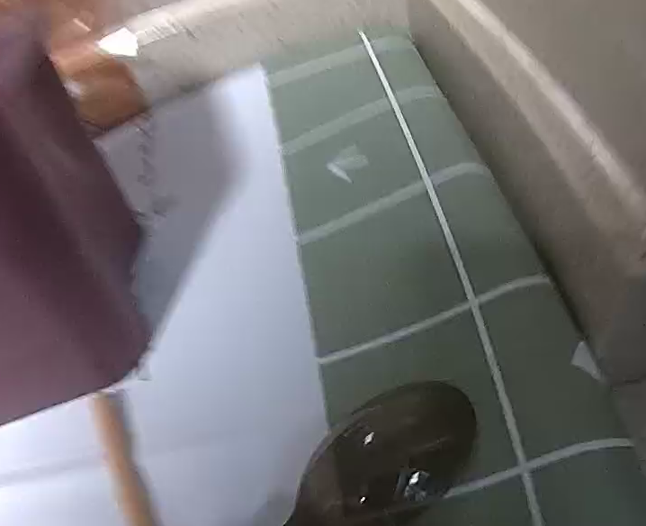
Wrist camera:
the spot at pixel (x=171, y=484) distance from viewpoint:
147 mm
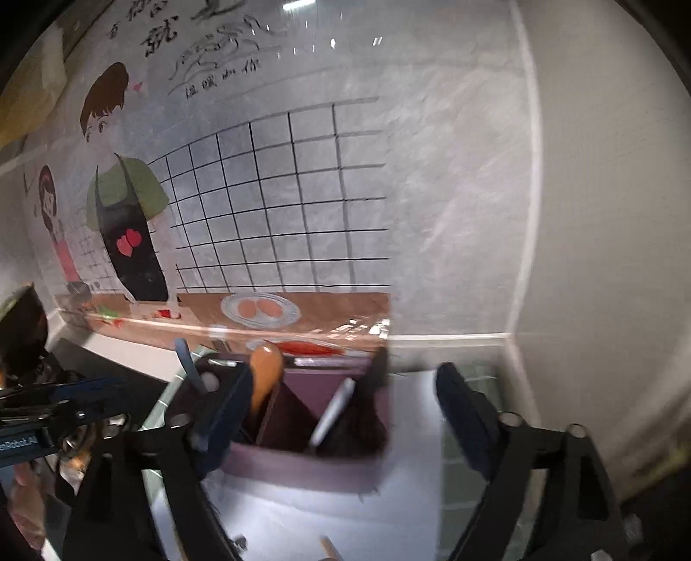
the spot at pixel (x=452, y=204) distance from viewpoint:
216 mm
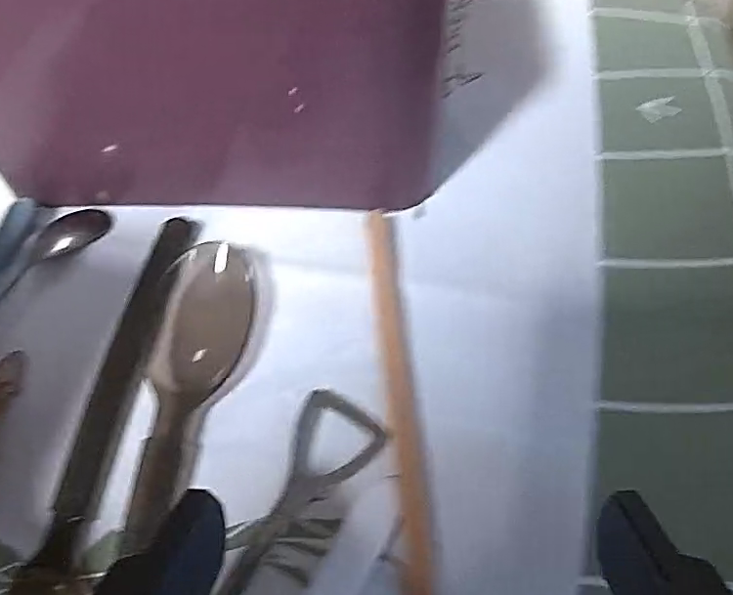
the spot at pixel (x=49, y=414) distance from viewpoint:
166 mm
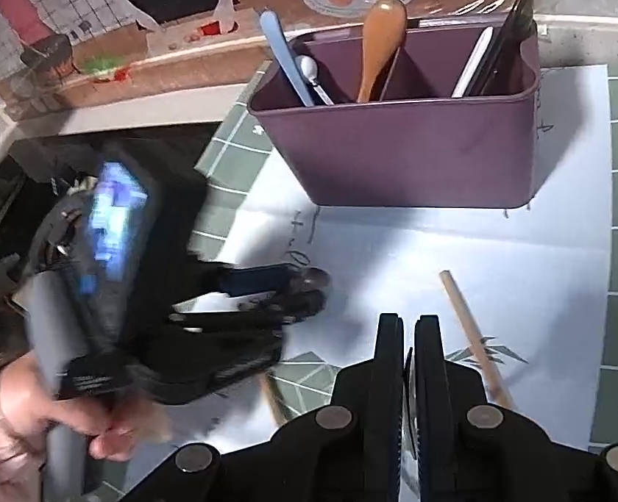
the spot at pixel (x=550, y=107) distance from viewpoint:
318 mm
